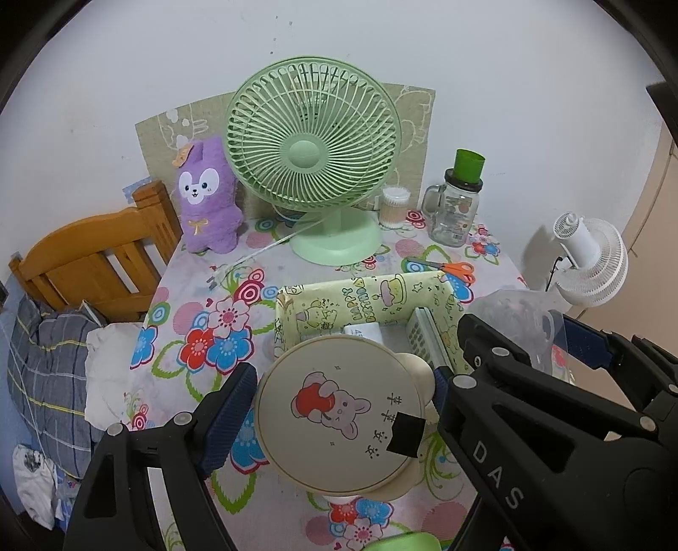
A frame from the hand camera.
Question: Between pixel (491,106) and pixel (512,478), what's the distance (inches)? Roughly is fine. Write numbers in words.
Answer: Twenty-four inches.

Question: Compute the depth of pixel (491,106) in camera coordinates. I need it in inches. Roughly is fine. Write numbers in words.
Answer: Fourteen inches.

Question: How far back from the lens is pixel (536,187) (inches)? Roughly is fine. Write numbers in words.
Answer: Twenty inches.

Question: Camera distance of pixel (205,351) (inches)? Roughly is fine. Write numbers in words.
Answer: Thirteen inches.

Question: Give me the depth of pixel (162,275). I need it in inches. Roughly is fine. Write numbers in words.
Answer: Twenty-four inches.

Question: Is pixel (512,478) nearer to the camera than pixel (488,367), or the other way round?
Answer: Pixel (512,478).

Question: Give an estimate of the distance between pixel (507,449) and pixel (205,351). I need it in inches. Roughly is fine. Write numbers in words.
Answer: Fifteen inches.

